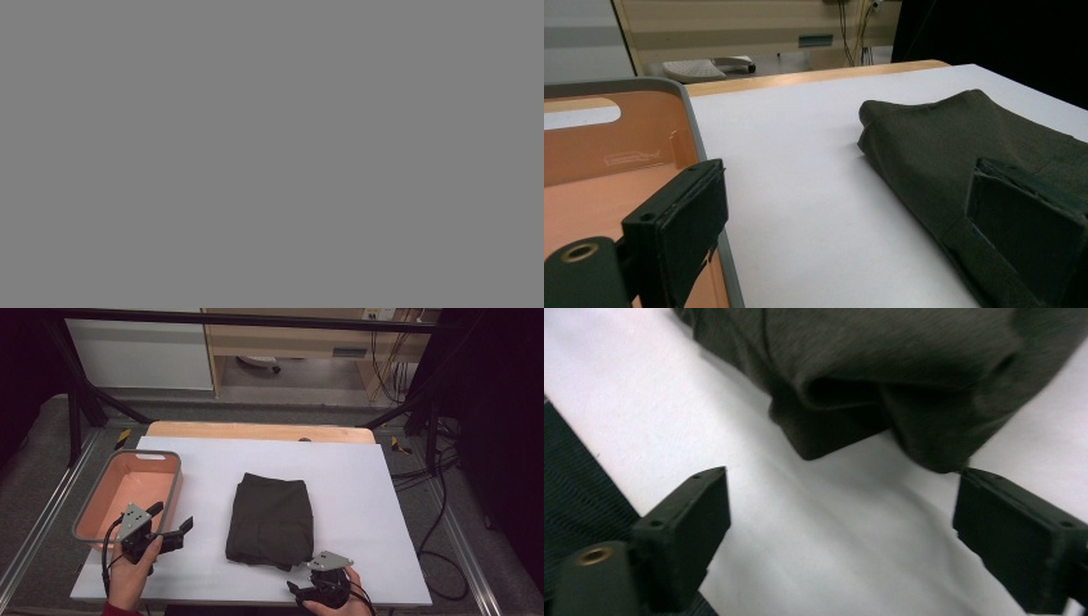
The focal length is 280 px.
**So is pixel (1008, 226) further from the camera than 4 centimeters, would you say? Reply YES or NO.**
YES

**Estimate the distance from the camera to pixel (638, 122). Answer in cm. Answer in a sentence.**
Pixel (638, 122) is at a depth of 25 centimeters.

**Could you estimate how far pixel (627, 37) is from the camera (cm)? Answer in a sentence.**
The camera depth at pixel (627, 37) is 115 centimeters.

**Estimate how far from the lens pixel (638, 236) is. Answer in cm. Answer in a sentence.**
From the lens, pixel (638, 236) is about 6 centimeters away.

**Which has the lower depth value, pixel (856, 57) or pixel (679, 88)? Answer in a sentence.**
Between pixel (679, 88) and pixel (856, 57), the nearer to the camera turns out to be pixel (679, 88).

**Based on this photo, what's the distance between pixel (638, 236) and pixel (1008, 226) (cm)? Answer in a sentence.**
The distance from pixel (638, 236) to pixel (1008, 226) is 9 centimeters.

